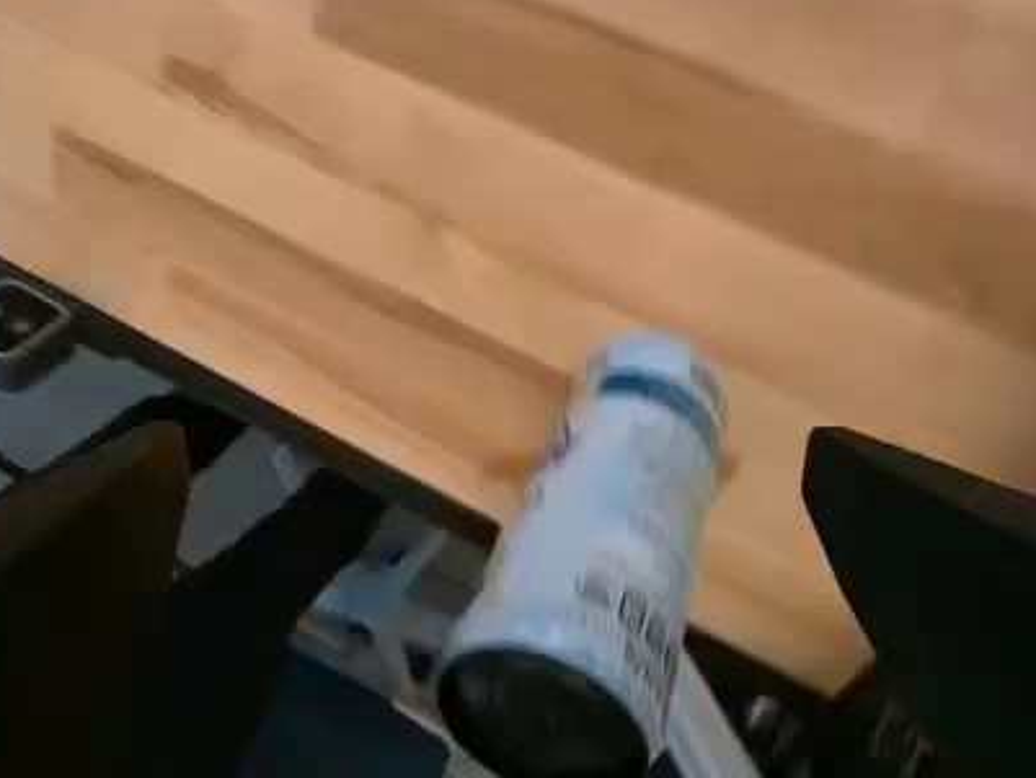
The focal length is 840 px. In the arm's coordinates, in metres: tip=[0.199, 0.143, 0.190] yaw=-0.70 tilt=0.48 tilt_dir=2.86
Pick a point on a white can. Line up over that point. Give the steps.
White can: pixel (561, 657)
Going straight down, the gripper lands at: (745, 73)
Error right in the picture ≈ -0.002 m
Error up in the picture ≈ -0.102 m
Picture right, in the arm's axes = (cos(yaw), sin(yaw)) = (cos(-0.70), sin(-0.70)) = (0.765, -0.644)
Picture up, in the arm's axes = (-sin(yaw), cos(yaw)) = (0.644, 0.765)
Move = error right × picture right + error up × picture up = -0.002 × (0.765, -0.644) + (-0.102) × (0.644, 0.765) = (-0.067, -0.077) m
Target = tip + move = (0.199, 0.143) + (-0.067, -0.077) = (0.132, 0.066) m
Length of the move = √((-0.067)² + (-0.077)²) = 0.102 m
Lined up to begin with (within 0.02 m)? 0.102 ≥ 0.02, so no
